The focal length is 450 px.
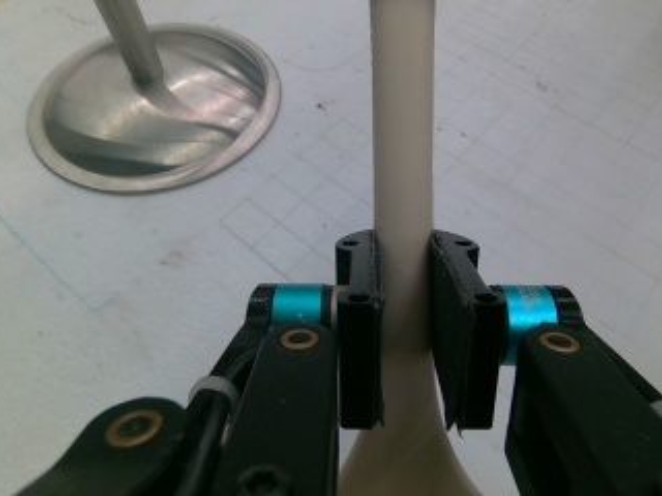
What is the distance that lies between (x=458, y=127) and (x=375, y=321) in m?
0.22

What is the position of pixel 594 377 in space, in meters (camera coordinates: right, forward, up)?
(0.036, 0.059, -0.018)

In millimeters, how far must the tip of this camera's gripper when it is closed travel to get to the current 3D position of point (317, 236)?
121

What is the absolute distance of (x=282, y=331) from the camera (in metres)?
0.07

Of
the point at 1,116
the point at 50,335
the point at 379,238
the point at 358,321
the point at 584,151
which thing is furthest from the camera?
the point at 1,116

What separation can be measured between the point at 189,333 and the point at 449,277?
15.1 centimetres

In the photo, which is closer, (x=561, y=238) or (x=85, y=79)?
(x=561, y=238)

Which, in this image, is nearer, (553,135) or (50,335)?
(50,335)

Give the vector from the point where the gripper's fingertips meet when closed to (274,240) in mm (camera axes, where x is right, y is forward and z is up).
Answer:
(-45, 117, 11)

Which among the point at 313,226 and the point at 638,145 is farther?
the point at 638,145

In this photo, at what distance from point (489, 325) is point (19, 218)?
25.2cm

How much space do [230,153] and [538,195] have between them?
0.569 ft

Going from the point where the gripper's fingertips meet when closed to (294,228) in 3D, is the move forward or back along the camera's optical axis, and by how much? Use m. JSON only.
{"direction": "forward", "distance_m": 0.120}

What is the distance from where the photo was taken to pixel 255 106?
0.28m

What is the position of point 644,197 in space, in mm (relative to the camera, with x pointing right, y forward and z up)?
(175, 238, 28)

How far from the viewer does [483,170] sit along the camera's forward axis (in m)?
0.25

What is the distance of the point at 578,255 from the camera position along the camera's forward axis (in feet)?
0.72

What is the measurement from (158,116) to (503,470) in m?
0.25

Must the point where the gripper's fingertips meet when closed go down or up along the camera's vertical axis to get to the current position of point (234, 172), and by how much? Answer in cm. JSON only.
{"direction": "up", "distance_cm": 4.9}

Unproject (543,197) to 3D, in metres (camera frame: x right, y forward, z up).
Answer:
(0.117, 0.240, 0.028)

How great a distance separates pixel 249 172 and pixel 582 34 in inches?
10.31

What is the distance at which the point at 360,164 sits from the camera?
254 millimetres

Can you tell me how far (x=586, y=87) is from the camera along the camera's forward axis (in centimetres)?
28.4

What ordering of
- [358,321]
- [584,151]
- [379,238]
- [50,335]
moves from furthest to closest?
[584,151], [50,335], [379,238], [358,321]

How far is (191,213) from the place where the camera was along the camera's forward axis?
23.9 centimetres

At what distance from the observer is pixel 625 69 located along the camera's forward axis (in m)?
0.29

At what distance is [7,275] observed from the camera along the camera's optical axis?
22.3cm
